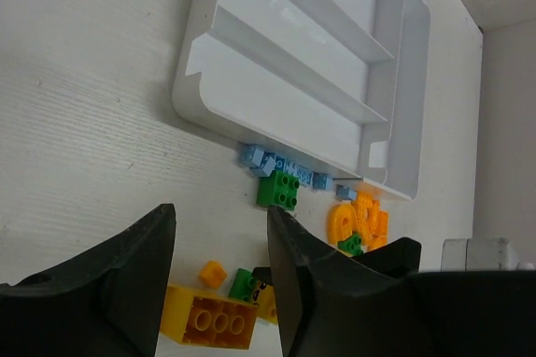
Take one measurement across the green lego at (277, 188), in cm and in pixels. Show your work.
Actual span ~ 3.5 cm
Opposite edges: (259, 187), (296, 191)
Span in pixels = sqrt((296 - 259)**2 + (191 - 187)**2) = 37 px
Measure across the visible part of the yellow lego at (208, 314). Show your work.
Actual span ~ 3.4 cm
Opposite edges: (203, 345), (213, 294)
Span in pixels = sqrt((213 - 203)**2 + (345 - 294)**2) = 52 px
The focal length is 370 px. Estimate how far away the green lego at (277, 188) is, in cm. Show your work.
Depth = focal length * actual span / span in pixels = 370 * 3.5 / 37 = 35.0 cm
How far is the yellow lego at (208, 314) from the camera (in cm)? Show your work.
Depth = focal length * actual span / span in pixels = 370 * 3.4 / 52 = 24.2 cm
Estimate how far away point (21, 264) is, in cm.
20.5
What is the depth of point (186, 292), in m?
0.235
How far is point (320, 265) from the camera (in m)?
0.084
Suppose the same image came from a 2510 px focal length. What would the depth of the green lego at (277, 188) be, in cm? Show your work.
Depth = focal length * actual span / span in pixels = 2510 * 3.5 / 37 = 237.4 cm
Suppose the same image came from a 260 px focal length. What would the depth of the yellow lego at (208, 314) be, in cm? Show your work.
Depth = focal length * actual span / span in pixels = 260 * 3.4 / 52 = 17.0 cm
